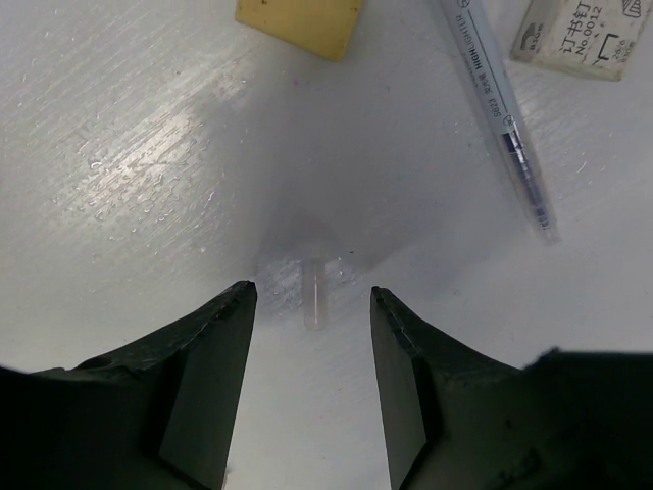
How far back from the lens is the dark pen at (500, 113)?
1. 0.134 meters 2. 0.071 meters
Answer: 1
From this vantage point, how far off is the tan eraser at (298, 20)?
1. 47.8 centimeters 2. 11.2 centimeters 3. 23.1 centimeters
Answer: 2
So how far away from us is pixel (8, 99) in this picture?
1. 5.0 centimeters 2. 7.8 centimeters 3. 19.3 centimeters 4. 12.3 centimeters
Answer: 4
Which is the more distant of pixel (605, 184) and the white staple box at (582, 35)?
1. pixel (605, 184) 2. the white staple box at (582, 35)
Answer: 1
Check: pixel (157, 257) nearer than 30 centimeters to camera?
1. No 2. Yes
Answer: 2
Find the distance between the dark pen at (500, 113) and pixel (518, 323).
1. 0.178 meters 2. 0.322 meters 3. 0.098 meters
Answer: 3
